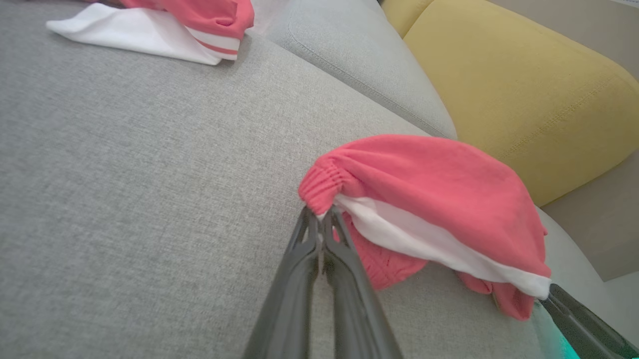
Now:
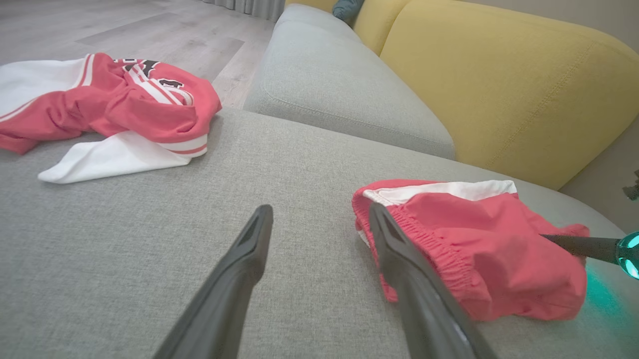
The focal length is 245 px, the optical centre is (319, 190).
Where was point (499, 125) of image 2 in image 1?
[505, 132]
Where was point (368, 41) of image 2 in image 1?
[394, 22]
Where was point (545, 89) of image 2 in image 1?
[559, 107]
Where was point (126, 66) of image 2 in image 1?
out of view
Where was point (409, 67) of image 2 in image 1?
[430, 58]
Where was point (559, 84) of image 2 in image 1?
[573, 106]
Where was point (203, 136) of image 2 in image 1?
[238, 41]
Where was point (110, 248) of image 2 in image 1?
[125, 119]
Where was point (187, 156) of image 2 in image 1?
[218, 56]
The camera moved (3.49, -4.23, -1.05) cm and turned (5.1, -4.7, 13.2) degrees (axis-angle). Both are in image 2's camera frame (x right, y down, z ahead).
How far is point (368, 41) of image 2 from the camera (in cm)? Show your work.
Same point in image 1: (394, 22)
Lens distortion: small
Without the rotation = (394, 22) rotated by (-5.1, 4.7, -13.2) degrees = (374, 35)
Disparity in x = 374 − 368 = 6 px, too small to triangulate
Depth by eye ≈ 161.1 cm
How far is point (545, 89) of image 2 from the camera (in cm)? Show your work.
Same point in image 1: (559, 107)
Lens distortion: too large to triangulate
Depth by eye ≈ 51.1 cm
